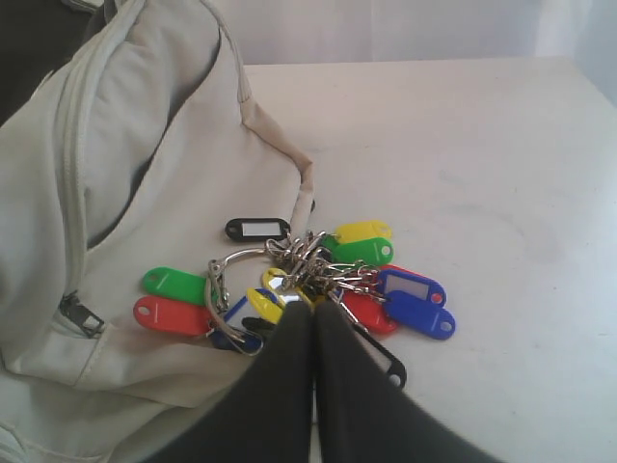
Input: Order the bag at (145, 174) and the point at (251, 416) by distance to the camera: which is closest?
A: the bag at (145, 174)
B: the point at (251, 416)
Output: B
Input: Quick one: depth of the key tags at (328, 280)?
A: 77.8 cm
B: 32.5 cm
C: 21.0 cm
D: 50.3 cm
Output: B
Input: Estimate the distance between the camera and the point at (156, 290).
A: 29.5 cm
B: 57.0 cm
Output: A
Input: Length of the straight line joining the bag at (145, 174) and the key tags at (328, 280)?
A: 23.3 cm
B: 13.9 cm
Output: B
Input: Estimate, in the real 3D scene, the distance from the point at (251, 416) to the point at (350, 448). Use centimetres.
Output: 1.6 cm
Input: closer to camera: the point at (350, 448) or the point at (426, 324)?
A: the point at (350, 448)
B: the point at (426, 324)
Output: A
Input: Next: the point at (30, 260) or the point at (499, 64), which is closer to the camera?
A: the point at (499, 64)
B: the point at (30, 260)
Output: B
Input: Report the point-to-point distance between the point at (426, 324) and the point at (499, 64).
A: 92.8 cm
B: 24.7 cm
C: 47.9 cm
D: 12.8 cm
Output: C
